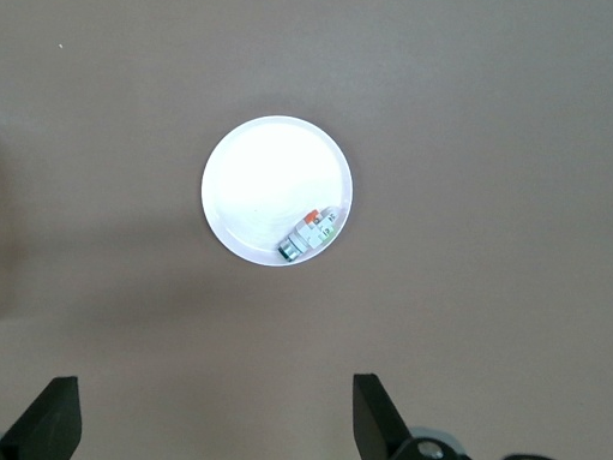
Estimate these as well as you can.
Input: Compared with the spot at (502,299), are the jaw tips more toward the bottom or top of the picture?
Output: bottom
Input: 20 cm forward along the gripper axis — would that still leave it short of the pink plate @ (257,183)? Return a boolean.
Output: true
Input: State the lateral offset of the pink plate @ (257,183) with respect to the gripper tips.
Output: 2.7 cm right
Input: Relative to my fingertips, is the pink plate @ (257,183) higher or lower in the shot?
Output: higher
